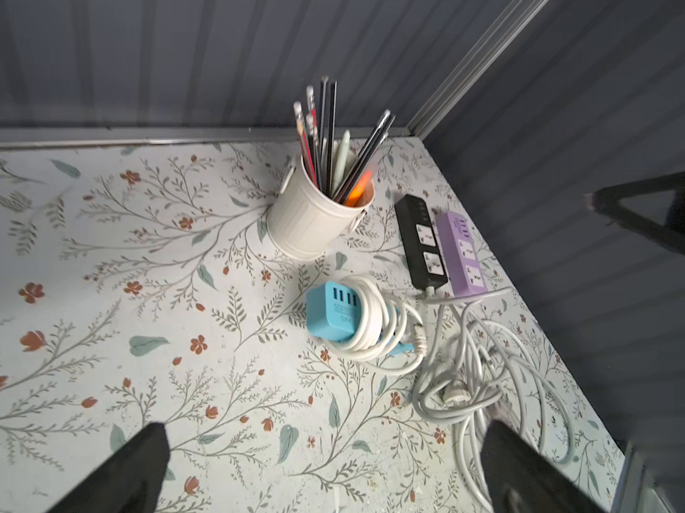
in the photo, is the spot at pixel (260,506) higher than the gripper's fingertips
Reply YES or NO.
NO
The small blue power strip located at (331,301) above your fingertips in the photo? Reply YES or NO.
YES
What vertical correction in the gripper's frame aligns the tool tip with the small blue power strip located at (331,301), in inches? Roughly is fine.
down: 4 inches
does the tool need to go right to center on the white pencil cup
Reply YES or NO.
NO
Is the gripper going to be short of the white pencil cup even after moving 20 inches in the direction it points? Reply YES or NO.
NO
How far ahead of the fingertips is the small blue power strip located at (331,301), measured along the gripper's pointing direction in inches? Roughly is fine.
about 8 inches
